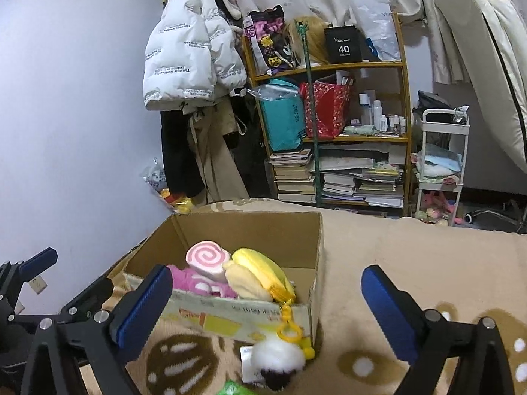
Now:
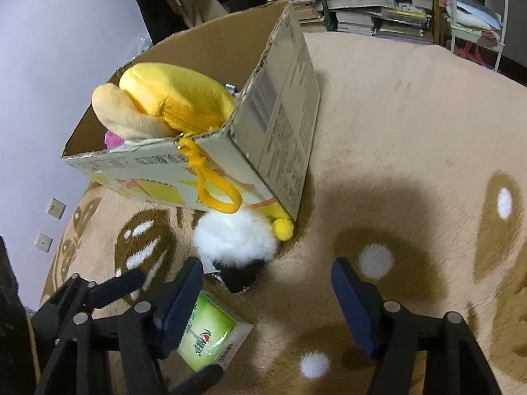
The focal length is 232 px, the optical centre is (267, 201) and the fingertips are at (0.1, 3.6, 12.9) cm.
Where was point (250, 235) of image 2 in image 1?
[294, 355]
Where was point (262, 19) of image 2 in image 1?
[304, 225]
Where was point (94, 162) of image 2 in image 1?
[179, 296]
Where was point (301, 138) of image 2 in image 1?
[320, 302]
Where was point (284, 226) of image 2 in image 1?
[309, 351]
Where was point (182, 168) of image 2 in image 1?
[266, 317]
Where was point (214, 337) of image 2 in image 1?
out of view
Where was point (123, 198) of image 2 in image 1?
[162, 321]
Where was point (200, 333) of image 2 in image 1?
out of view
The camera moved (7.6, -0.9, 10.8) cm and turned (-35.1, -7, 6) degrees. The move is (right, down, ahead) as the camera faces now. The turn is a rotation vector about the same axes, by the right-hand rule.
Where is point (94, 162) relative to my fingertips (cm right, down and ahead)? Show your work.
Same point in image 1: (179, 296)
Lens distortion: too large to triangulate
Estimated depth: about 14.6 cm
Right of the camera: about -13.8 cm
Down from the camera: about -3.1 cm
Offset = (right, down, depth) - fingertips = (-13.8, -3.1, 14.6) - (0.1, 3.6, 12.9) = (-13.9, -6.7, 1.7) cm
Would the fingertips close on that exact spot? no
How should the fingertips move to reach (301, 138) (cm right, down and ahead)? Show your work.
Same point in image 1: (320, 302)
Lens distortion: too large to triangulate
Estimated depth: about 16.2 cm
Right of the camera: about 2.5 cm
Down from the camera: about -4.5 cm
Offset = (right, down, depth) - fingertips = (2.5, -4.5, 16.2) - (0.1, 3.6, 12.9) = (2.4, -8.1, 3.3) cm
Would the fingertips close on that exact spot? no
